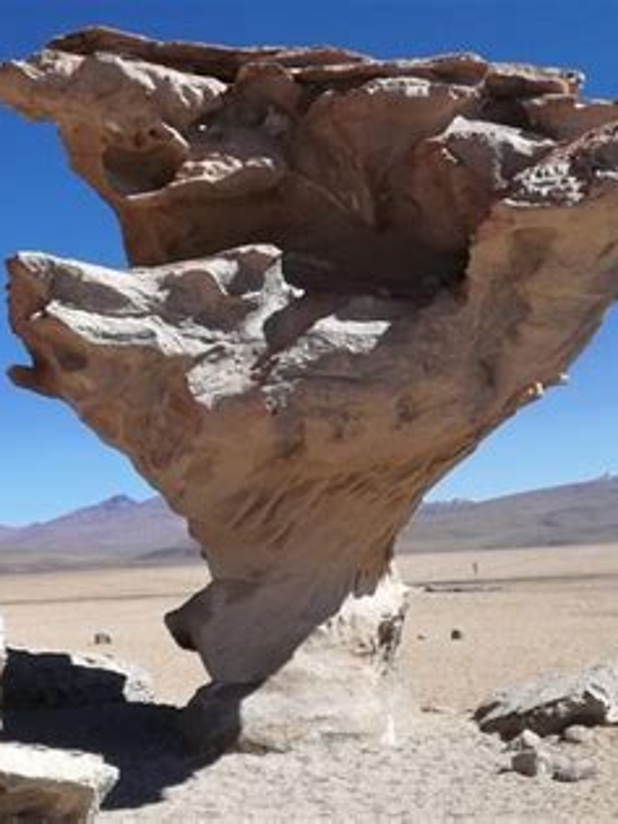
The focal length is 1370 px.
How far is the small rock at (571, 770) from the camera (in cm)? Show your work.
Edges: (551, 770), (597, 770)
Physical size ≈ 33.2 cm
Size in the image = 597 - 551 = 46 px
Depth = focal length · physical size / size in the image = 1370 · 33.2 / 46 = 988.8 cm
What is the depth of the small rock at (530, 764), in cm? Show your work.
Edges: (510, 762), (550, 763)
Physical size ≈ 28.6 cm
Size in the image = √((550 - 510)² + (763 - 762)²) = 40 px
Depth = focal length · physical size / size in the image = 1370 · 28.6 / 40 = 979.5 cm
